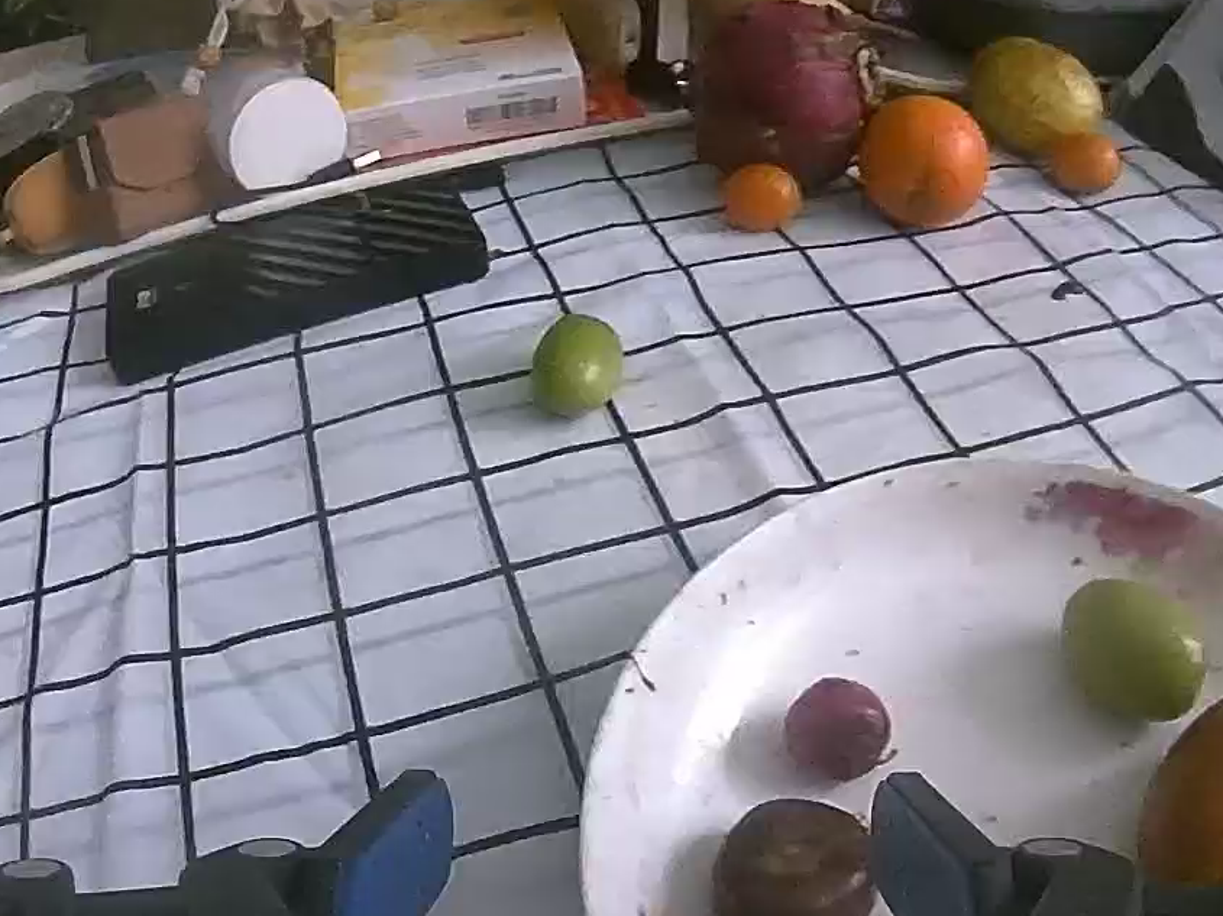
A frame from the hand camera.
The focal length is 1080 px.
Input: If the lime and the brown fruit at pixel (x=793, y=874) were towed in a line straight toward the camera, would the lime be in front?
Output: no
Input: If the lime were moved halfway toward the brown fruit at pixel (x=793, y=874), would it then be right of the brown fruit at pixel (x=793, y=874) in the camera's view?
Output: no
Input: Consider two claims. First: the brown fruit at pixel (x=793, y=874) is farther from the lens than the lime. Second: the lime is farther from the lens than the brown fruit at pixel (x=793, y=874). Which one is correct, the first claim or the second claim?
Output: the second claim
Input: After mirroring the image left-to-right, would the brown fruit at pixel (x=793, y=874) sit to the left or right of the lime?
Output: left
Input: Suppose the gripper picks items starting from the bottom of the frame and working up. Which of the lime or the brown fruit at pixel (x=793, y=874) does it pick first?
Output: the brown fruit
